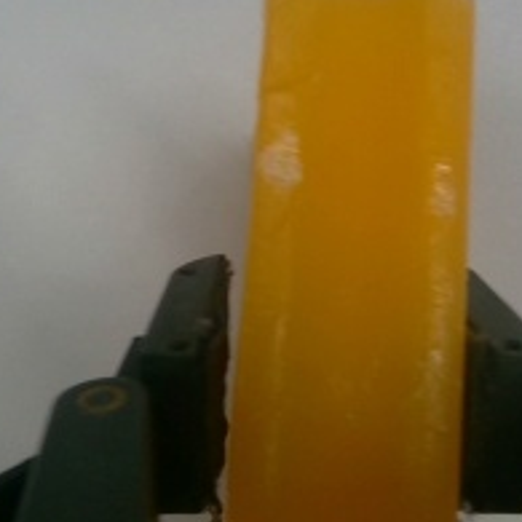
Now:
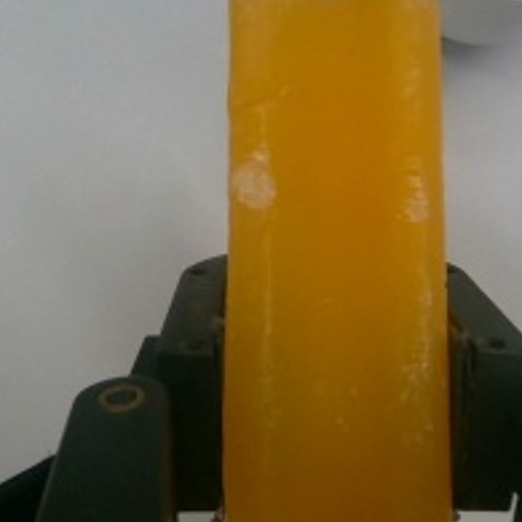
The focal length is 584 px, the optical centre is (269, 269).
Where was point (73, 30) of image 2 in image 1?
out of view
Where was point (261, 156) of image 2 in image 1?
moved
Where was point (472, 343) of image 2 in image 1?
on the gripper
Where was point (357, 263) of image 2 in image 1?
moved
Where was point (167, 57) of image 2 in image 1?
out of view
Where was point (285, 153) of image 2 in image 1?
moved
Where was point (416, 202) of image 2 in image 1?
moved
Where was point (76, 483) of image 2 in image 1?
on the gripper
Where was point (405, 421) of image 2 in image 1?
moved
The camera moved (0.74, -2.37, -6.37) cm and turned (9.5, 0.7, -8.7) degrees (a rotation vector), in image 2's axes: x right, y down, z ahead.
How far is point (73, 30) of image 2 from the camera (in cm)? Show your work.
Match in image 1: out of view, so can't triangulate
Depth ≈ 23.5 cm
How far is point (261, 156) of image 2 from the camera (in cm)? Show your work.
Match in image 1: it moved, so can't triangulate
Depth ≈ 8.0 cm
